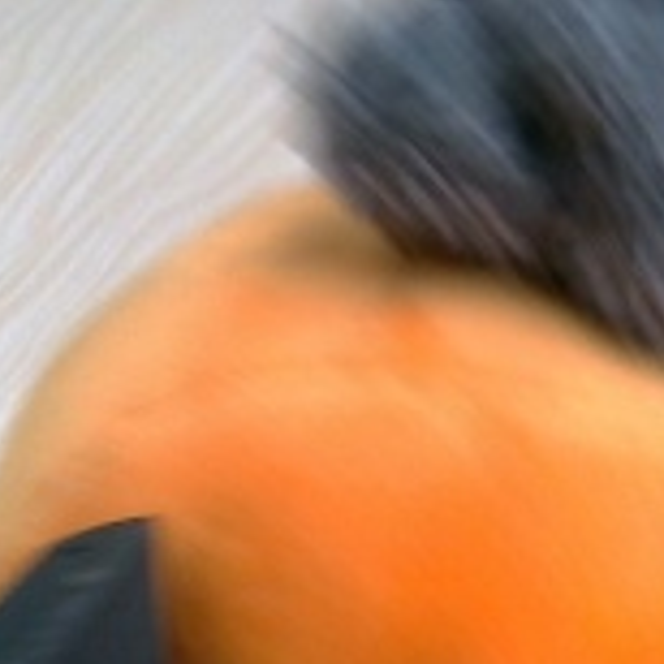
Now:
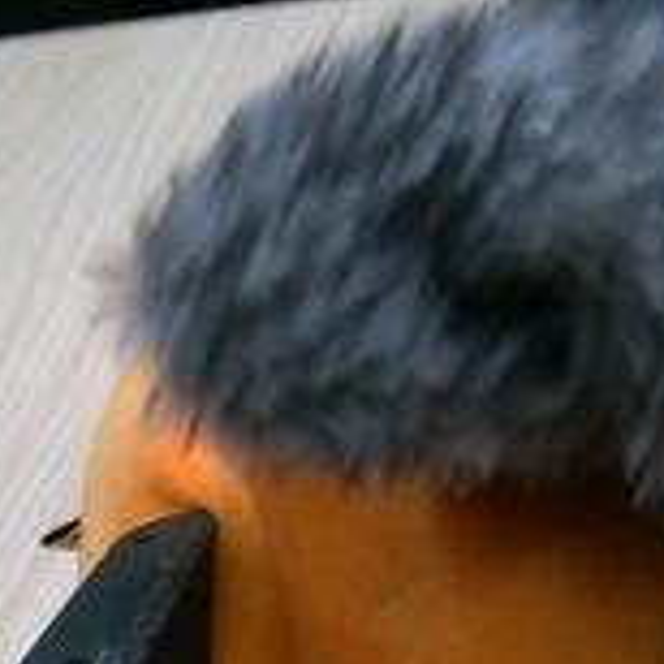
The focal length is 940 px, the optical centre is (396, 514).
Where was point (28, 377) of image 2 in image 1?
out of view
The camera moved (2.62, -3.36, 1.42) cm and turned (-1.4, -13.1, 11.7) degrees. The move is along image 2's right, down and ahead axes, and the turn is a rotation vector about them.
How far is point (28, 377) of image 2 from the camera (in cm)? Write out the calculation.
In image 1: out of view, so can't triangulate
Depth ~ 30.2 cm
